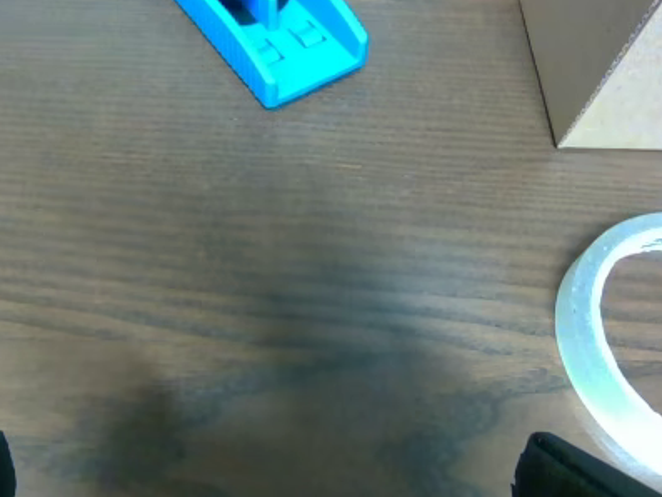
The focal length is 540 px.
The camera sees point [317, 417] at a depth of seventeen centimetres.
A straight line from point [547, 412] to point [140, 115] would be nineteen centimetres long.
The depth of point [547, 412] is eighteen centimetres.
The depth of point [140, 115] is twenty-three centimetres.
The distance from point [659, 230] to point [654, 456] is eight centimetres.
